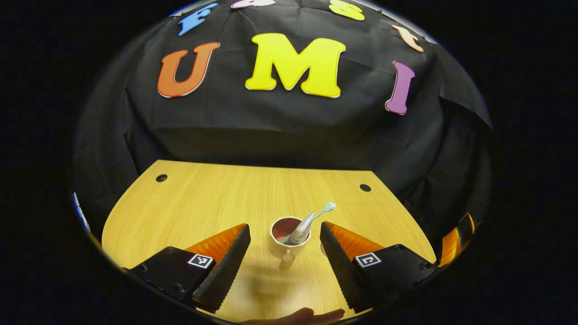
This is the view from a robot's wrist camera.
(1) between point (268, 76) and point (238, 249) which is further from camera
Reply in plain English.
Solution: When point (268, 76) and point (238, 249) are compared by camera distance, the farther is point (268, 76).
(2) between point (252, 231) and point (315, 214) which is further from camera
Reply in plain English.
Solution: When point (252, 231) and point (315, 214) are compared by camera distance, the farther is point (315, 214).
(3) between point (281, 110) and the desk at pixel (207, 198) which is further from camera
Reply in plain English.
Solution: When point (281, 110) and the desk at pixel (207, 198) are compared by camera distance, the farther is point (281, 110).
(4) the camera and point (308, 69) less than 200 mm apart? Return a boolean.
Solution: false
(5) Estimate, in the real 3D scene, the distance from point (268, 76) to the desk at pixel (207, 198). Reply in plain English.
Solution: The segment joining point (268, 76) and the desk at pixel (207, 198) has a length of 486 mm.
(6) Would you say point (329, 212) sits under 900 mm away from the camera? Return a boolean.
Solution: true
(7) What is the direct line distance between point (281, 110) and point (315, 214)? Reply in plain English.
Solution: The actual distance between point (281, 110) and point (315, 214) is close to 391 mm.
(8) Could you work out the distance between point (308, 69) and point (252, 231)? Reply in plain English.
Solution: The Euclidean distance from point (308, 69) to point (252, 231) measures 584 mm.
